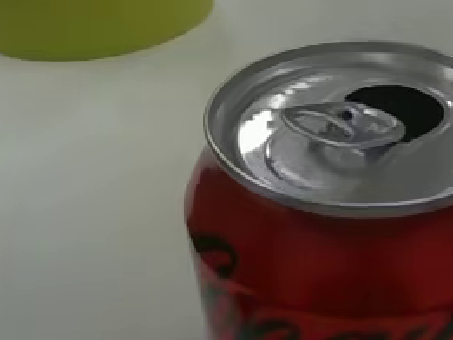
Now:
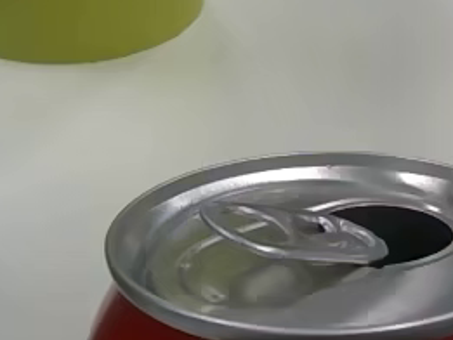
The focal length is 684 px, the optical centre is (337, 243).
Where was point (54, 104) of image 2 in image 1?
[58, 93]
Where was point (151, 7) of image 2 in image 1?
[156, 5]
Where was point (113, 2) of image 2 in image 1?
out of view
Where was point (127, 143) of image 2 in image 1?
[122, 123]
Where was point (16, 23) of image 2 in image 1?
[28, 21]
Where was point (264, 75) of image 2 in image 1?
hidden
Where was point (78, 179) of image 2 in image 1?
[71, 154]
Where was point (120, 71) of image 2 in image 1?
[125, 65]
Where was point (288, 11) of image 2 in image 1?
[295, 10]
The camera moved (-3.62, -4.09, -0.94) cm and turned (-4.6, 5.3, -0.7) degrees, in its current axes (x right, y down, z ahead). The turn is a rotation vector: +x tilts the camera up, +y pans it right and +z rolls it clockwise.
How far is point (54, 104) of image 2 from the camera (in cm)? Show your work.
In image 1: (58, 93)
Lens distortion: small
With the camera's turn undone = (58, 93) rotated by (4.6, -5.3, 0.7) degrees = (-24, 22)
Parallax in y = 22 − 104 = -82 px
Pixels from centre = 22 − 243 = -221 px
Depth = (focal length × move down − pixels from centre × move ahead) ÷ parallax = (684 × (-4.09) − (-221) × (-0.94)) ÷ (-82) = (-2797.56 − 207.74) ÷ (-82) = -3005.3 ÷ (-82) = 36.7 cm
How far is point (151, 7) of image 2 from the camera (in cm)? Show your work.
In image 1: (156, 5)
Lens distortion: small
With the camera's turn undone = (156, 5) rotated by (4.6, -5.3, 0.7) degrees = (83, -70)
Parallax in y = -70 − 7 = -77 px
Pixels from centre = -70 − 243 = -313 px
Depth = (focal length × move down − pixels from centre × move ahead) ÷ parallax = (684 × (-4.09) − (-313) × (-0.94)) ÷ (-77) = (-2797.56 − 294.22) ÷ (-77) = -3091.78 ÷ (-77) = 40.2 cm
